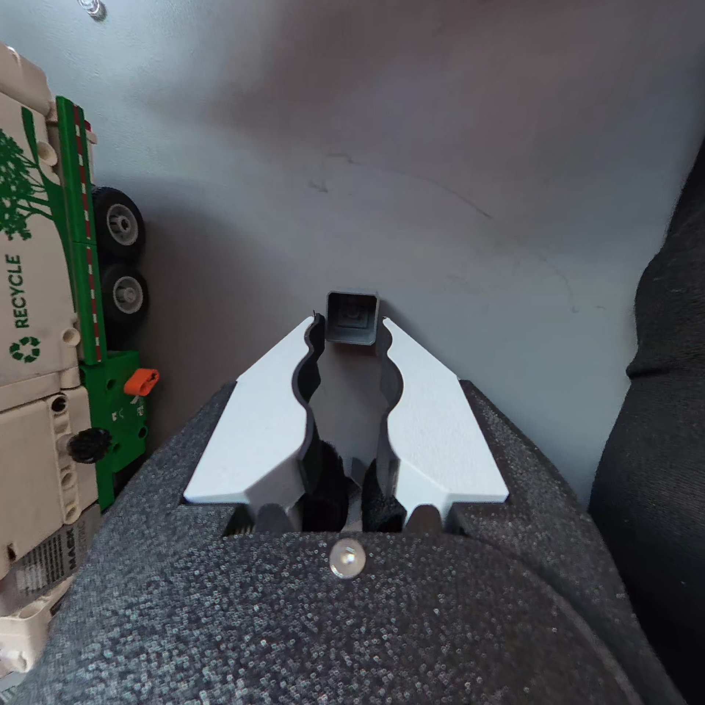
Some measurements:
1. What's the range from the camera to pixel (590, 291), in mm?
146
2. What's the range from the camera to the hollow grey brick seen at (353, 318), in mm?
143
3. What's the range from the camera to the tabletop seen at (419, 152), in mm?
138
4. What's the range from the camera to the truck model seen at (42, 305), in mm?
104
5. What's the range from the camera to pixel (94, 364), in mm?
124
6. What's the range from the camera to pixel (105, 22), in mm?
134
